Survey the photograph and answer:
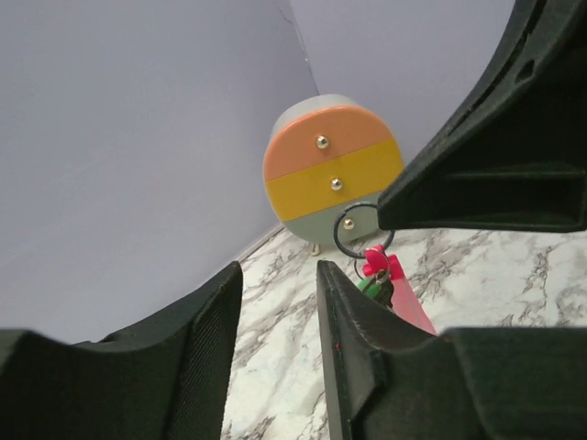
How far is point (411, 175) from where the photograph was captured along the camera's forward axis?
158mm

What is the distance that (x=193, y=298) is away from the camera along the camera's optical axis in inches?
3.97

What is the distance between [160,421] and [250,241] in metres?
0.76

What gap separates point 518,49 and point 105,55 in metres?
0.62

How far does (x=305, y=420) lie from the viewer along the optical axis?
40.2 cm

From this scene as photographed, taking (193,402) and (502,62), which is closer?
(193,402)

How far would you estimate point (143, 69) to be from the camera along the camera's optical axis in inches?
24.26

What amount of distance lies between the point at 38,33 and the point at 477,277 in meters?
0.71

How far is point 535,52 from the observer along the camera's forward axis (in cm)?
12.5

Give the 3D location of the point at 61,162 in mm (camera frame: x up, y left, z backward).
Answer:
(97, 367, -557)

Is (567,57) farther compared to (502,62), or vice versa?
(502,62)

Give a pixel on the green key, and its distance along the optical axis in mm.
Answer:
[371, 286], 177 mm

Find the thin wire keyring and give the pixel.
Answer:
(364, 229)

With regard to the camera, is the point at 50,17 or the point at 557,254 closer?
the point at 557,254

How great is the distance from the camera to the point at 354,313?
88 mm

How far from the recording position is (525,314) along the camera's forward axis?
1.378 feet

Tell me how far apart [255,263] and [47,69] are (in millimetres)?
469

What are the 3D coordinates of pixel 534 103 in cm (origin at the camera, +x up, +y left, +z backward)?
(4.6, -9.0, -13.4)

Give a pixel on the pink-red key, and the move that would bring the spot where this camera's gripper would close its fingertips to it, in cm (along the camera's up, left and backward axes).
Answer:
(384,266), offset (-0.2, -5.1, -3.0)

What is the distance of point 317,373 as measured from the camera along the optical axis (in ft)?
1.48
